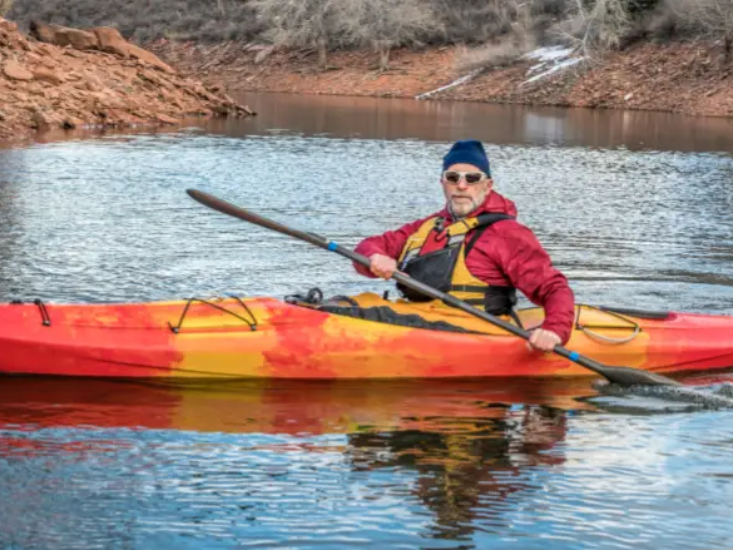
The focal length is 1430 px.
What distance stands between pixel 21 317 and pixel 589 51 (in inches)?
1524

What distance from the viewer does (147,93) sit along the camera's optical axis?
32.2 meters

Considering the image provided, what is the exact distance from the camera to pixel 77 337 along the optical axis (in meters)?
7.43

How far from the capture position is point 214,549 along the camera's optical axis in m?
5.15

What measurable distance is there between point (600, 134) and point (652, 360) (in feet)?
69.9

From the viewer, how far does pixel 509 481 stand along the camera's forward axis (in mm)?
6149

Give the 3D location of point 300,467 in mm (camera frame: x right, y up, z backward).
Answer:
(-291, -845, -6248)

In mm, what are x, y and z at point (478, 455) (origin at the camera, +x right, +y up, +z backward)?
(508, -823, -6537)

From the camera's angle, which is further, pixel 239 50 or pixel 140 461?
pixel 239 50

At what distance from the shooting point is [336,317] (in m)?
7.76

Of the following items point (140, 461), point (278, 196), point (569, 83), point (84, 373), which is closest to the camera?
point (140, 461)

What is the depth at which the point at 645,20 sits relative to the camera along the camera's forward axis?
144ft

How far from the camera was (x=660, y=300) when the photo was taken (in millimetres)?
10611

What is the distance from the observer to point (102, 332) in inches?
294

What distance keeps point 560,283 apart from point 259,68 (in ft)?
161

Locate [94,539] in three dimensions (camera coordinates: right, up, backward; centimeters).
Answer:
(-100, -97, -522)

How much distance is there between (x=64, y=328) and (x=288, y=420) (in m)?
1.32

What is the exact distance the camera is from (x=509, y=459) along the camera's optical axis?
650 centimetres

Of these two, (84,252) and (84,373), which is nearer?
(84,373)

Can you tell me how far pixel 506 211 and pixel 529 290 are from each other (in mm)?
465

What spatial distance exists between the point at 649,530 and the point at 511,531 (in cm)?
53

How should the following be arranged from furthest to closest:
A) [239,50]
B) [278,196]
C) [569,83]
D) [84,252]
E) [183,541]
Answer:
[239,50]
[569,83]
[278,196]
[84,252]
[183,541]

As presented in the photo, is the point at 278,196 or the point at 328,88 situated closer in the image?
the point at 278,196
